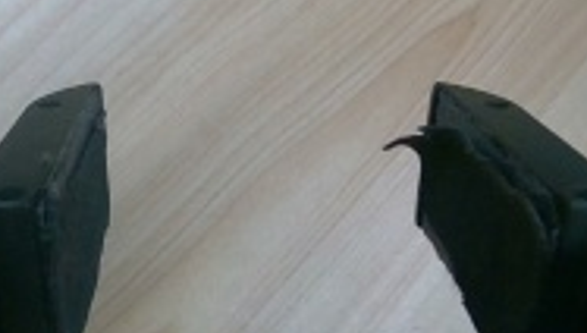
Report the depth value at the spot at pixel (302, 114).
approximately 8.1 in
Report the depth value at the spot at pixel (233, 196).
approximately 7.6 in
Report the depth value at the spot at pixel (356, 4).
approximately 8.7 in
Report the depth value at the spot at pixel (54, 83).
approximately 7.3 in
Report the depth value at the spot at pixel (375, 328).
approximately 7.7 in
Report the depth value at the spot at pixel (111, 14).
approximately 7.7 in
